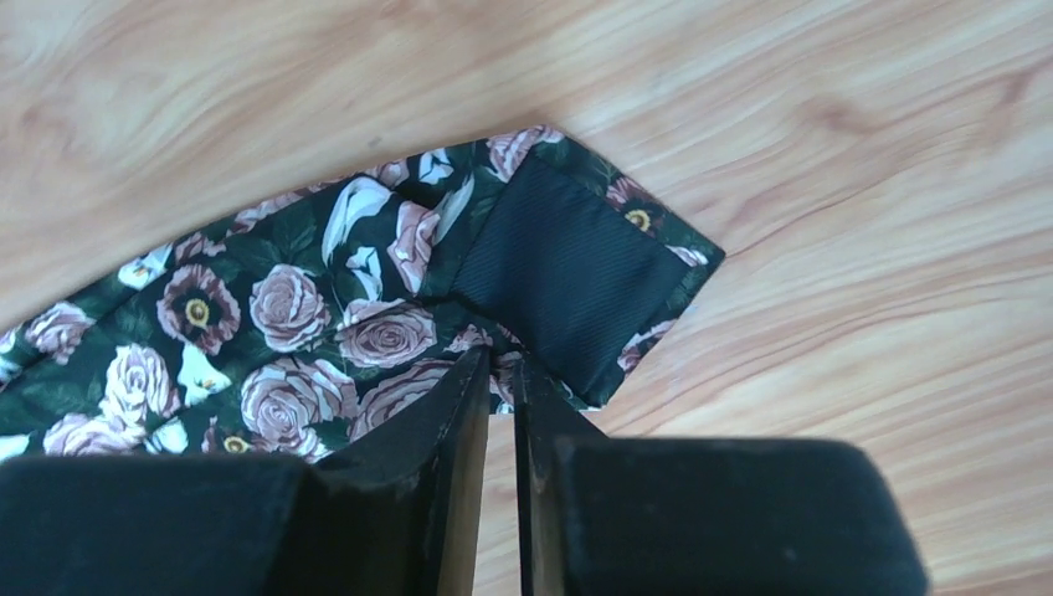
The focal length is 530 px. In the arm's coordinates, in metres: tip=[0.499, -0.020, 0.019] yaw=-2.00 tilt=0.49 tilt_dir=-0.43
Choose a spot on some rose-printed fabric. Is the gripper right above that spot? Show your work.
Rose-printed fabric: at (287, 323)
Where the gripper would land: (500, 352)
Gap right in the picture ~ -0.057 m
Gap up in the picture ~ 0.014 m
Picture right, in the arm's axes = (cos(yaw), sin(yaw)) = (cos(-2.00), sin(-2.00)) = (-0.416, -0.909)
Picture up, in the arm's axes = (-sin(yaw), cos(yaw)) = (0.909, -0.416)
Move = gap right * picture right + gap up * picture up = -0.057 * (-0.416, -0.909) + 0.014 * (0.909, -0.416) = (0.036, 0.046) m
New position = tip + move = (0.499, -0.020) + (0.036, 0.046) = (0.535, 0.026) m
Length of the move = sqrt(0.036**2 + 0.046**2) = 0.058 m
Lined up (within 0.02 m)? 0.058 >= 0.02, so no
